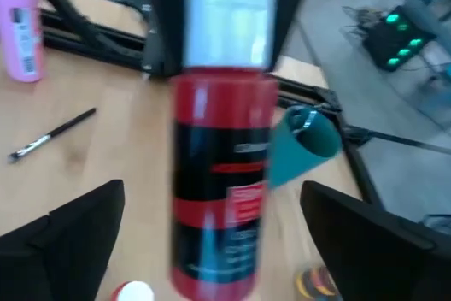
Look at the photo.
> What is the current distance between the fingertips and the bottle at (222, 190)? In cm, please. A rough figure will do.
3 centimeters
